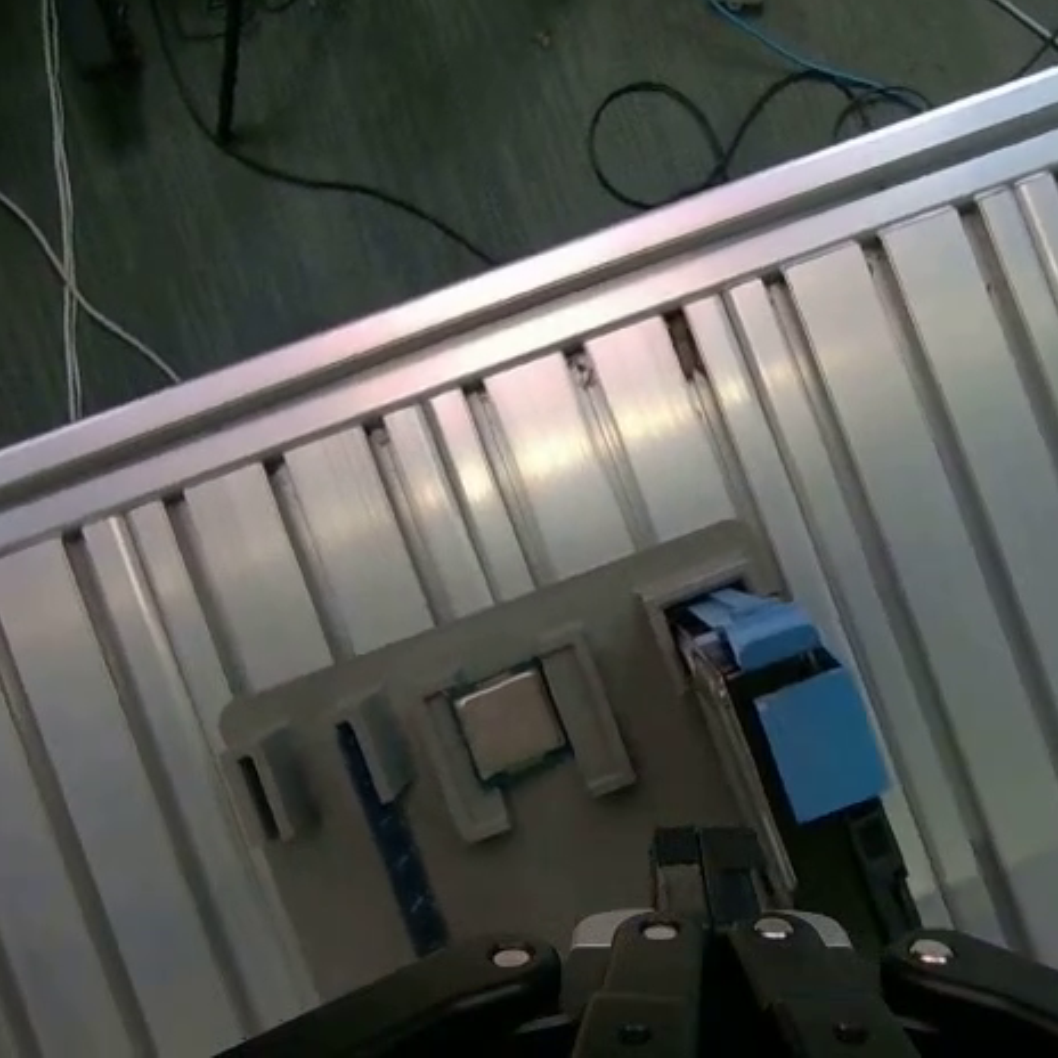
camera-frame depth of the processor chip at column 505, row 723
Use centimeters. Approximately 31.8 cm.
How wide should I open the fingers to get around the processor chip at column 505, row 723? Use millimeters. It's about 32 mm across.
